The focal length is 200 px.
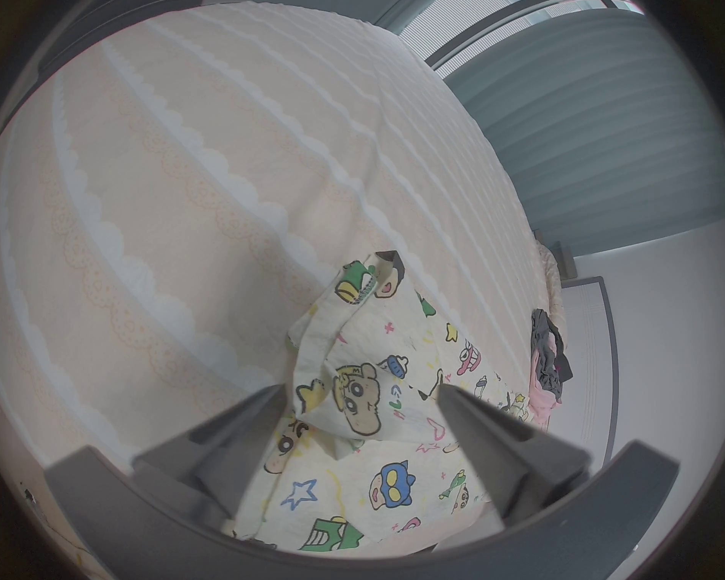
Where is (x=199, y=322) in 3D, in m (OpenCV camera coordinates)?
(-0.080, 0.016, 0.079)

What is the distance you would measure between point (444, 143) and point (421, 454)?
1.603 ft

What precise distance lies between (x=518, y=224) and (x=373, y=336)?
0.889m

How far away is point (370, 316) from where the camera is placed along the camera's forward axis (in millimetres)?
127

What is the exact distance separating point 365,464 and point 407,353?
8.3 cm

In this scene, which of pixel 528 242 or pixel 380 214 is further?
pixel 528 242

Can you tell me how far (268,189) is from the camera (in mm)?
113

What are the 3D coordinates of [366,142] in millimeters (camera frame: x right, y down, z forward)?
(4, -155, 179)

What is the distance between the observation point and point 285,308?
0.356 feet

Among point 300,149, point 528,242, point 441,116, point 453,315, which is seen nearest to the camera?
point 300,149

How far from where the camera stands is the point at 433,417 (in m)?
0.139

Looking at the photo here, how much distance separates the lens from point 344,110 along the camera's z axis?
171mm

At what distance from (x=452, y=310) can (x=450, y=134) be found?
1.448 feet

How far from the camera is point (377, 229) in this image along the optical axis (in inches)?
6.49

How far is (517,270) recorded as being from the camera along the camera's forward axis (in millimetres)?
476

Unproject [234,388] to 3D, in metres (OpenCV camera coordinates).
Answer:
(-0.065, 0.050, 0.082)

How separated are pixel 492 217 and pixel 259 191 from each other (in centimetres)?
49.2

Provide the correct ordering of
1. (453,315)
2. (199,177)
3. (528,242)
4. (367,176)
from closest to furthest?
(199,177)
(367,176)
(453,315)
(528,242)

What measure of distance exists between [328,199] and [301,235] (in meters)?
0.040

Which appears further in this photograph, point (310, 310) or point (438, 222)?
point (438, 222)

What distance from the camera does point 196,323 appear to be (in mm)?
78

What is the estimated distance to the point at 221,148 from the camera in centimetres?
9.6
